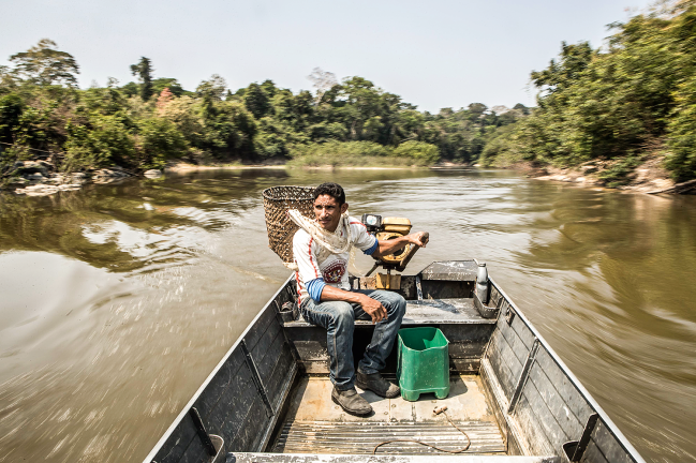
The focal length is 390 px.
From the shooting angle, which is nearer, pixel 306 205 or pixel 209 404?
pixel 209 404

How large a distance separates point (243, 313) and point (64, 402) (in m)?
2.18

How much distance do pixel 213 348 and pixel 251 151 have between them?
149 feet

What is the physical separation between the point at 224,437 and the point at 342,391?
0.87m

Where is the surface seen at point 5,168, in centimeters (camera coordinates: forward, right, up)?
(1542, -1350, 248)

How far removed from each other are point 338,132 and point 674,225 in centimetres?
4931

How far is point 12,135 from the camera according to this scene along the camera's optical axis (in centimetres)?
1647

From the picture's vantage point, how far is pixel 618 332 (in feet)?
15.2

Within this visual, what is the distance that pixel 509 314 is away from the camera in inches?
108

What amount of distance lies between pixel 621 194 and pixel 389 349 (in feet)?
50.7

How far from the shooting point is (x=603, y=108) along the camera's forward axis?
15.1 metres

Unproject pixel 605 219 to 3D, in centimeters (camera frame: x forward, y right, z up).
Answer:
(1064, 699, 34)

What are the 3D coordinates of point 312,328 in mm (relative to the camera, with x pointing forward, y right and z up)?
(2925, -264, -724)

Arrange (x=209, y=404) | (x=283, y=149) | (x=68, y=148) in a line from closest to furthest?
(x=209, y=404) < (x=68, y=148) < (x=283, y=149)

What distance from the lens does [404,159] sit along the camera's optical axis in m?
49.8

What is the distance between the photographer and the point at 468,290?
3954mm

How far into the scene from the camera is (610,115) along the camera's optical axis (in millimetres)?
14811

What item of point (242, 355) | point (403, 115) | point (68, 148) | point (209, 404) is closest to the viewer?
point (209, 404)

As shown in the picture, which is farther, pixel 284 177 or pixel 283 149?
pixel 283 149

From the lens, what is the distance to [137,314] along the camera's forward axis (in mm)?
5072

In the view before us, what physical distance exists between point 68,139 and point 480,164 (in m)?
51.4

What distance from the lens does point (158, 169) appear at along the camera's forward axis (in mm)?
23572

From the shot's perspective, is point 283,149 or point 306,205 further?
point 283,149
